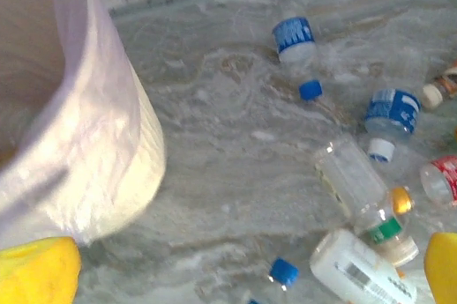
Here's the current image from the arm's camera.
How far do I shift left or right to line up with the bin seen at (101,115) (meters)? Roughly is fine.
0.09 left
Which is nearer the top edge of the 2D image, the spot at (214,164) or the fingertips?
the spot at (214,164)
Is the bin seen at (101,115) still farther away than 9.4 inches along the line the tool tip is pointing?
nope
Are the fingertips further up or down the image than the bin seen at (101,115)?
down
